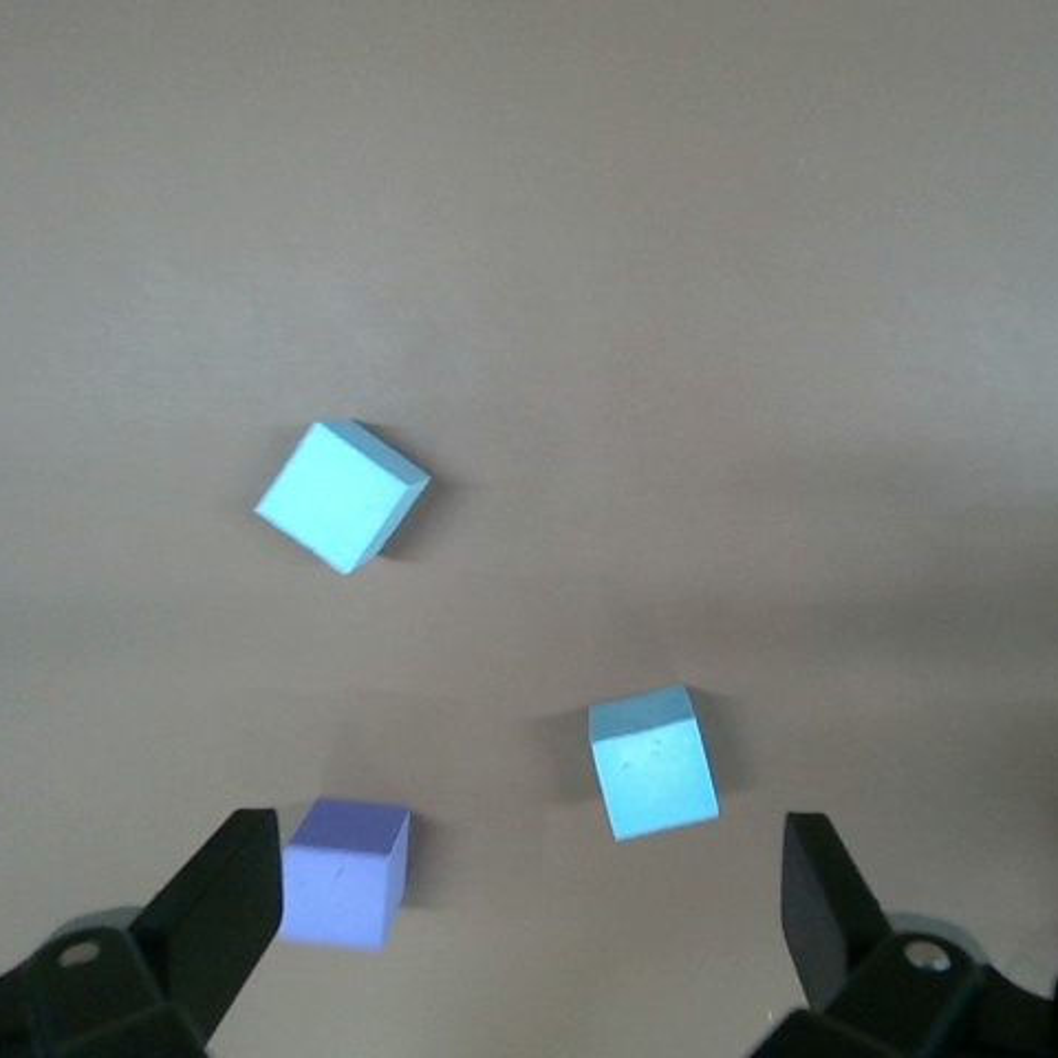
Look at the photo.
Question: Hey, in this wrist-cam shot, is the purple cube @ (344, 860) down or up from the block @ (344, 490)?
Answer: down

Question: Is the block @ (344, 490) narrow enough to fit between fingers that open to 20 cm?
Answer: yes

